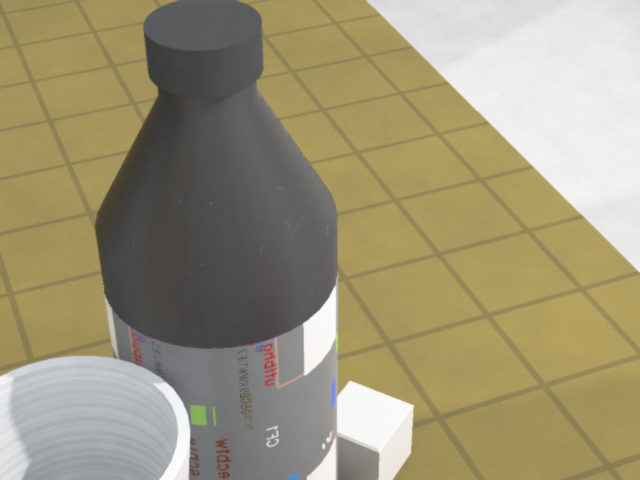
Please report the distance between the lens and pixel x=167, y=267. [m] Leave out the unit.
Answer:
0.311
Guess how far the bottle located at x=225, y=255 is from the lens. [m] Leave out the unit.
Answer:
0.309
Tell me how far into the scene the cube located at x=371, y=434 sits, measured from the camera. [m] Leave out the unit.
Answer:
0.422
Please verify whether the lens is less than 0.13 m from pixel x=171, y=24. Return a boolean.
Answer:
False
